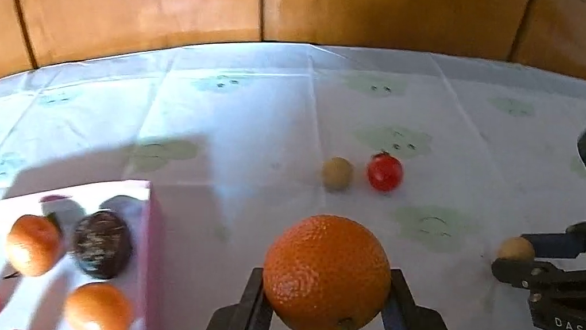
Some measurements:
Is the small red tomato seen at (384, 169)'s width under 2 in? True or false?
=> True
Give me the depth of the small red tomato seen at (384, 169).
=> Close to 10.3 in.
